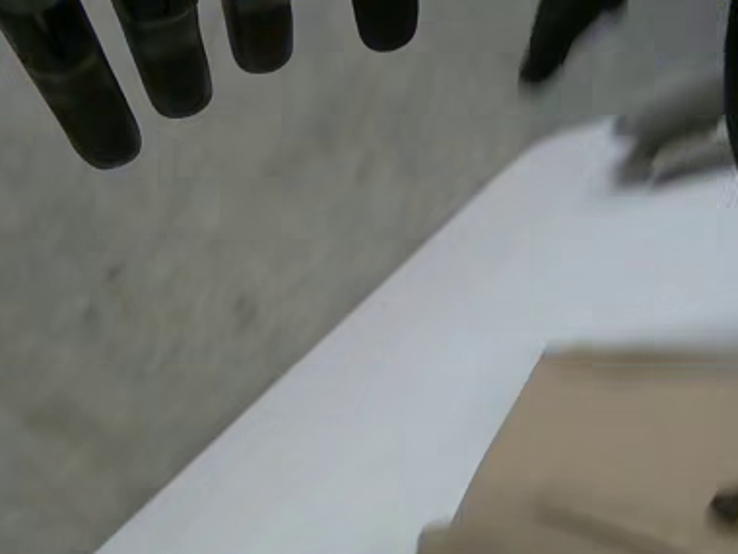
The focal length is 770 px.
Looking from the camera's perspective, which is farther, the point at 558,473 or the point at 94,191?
the point at 94,191

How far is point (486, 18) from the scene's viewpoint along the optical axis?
3.010ft

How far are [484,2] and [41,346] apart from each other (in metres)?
0.625

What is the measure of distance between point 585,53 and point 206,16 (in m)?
0.531

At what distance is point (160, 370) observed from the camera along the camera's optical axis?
0.665 meters

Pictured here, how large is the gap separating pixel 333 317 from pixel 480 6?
0.420 m

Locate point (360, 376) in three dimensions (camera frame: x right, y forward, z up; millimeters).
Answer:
(-7, 620, -81)

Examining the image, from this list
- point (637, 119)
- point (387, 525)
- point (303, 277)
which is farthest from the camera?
point (303, 277)

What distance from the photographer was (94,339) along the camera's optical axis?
63.6 cm

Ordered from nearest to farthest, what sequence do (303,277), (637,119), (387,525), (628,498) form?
(628,498)
(387,525)
(637,119)
(303,277)

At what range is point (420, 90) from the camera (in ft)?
2.796

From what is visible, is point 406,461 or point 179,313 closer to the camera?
point 406,461

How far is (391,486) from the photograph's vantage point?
44.8cm

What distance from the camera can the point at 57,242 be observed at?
627 mm

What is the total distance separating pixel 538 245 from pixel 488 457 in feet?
0.916

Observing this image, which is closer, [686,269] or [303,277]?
[686,269]

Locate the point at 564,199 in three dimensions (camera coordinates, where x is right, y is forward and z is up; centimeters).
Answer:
(18.2, 70.8, 7.1)

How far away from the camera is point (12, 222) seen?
23.96 inches

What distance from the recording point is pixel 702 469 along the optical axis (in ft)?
1.038

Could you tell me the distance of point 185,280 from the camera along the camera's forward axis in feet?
2.244

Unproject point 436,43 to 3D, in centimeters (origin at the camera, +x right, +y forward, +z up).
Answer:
(7.6, 86.9, 25.8)

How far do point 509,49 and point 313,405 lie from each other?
0.536 meters

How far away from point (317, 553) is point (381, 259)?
1.373 ft
